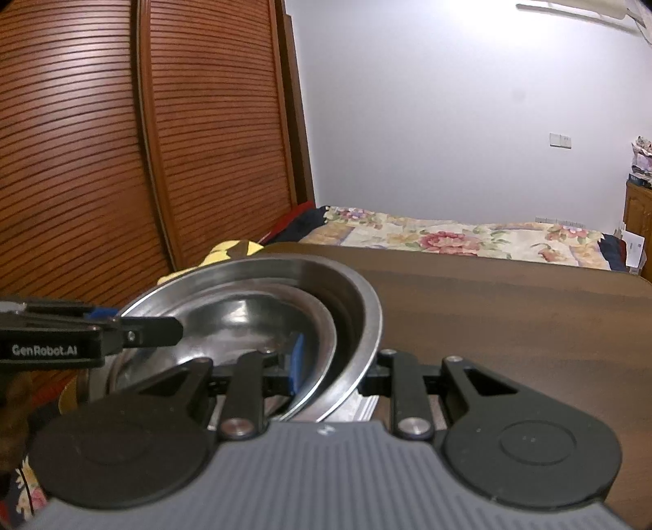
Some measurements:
Next: the surface at x=506, y=281 or the surface at x=398, y=147, which is closer to the camera?

The surface at x=506, y=281

How far off is the surface at x=574, y=225 from whoever took this picture? Give it in cm.

159.4 cm

I need to know which of the surface at x=287, y=281 and the surface at x=86, y=160 is farther from the camera.

The surface at x=86, y=160

How far is the surface at x=444, y=45 from me, looking through this camera? Give it in cm.

151.8 cm

Along the viewing direction, how far away is the surface at x=191, y=391? Give it in cm.

6.7 cm

